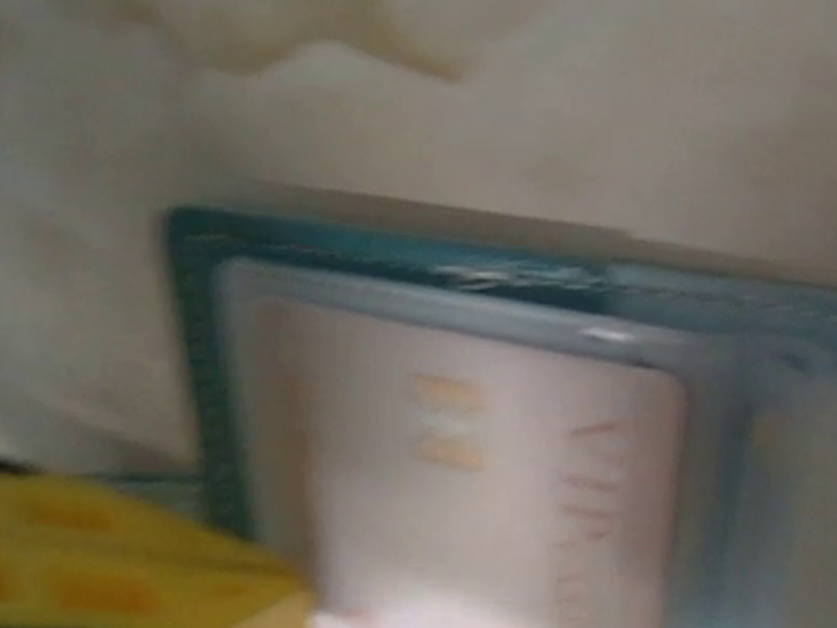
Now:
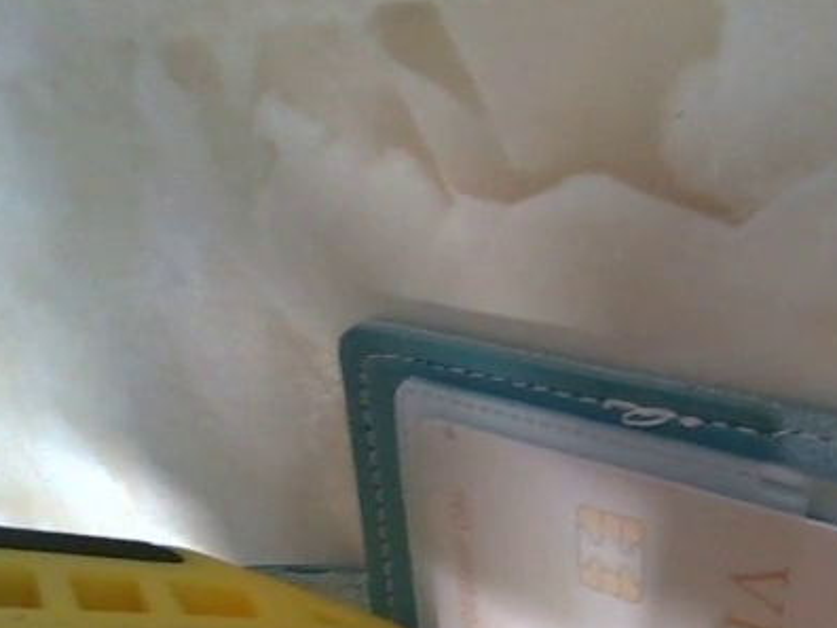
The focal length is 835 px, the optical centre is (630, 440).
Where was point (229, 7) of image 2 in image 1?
out of view
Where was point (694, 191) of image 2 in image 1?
[415, 51]
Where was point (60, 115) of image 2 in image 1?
out of view
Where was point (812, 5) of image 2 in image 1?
out of view
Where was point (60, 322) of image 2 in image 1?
out of view
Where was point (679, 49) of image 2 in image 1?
out of view
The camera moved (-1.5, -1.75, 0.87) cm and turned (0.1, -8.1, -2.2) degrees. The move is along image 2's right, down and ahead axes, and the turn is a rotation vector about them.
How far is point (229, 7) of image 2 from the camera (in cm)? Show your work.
Match in image 1: out of view, so can't triangulate
Depth ≈ 9.8 cm
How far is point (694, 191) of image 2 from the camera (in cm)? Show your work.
Match in image 1: (415, 51)
Lens distortion: small
Corrected for the turn = (415, 51) rotated by (-0.1, 8.1, 2.2) degrees = (552, 57)
Shift in x = 552 - 694 = -142 px
Pixels from centre = 552 - 630 = -78 px
Depth = (focal length × move right - pixels from centre × move ahead) / shift = (835 × (-1.5) - (-78) × 0.87) / (-142) = (-1252.5 - (-67.86)) / (-142) = -1184.64 / (-142) = 8.3 cm
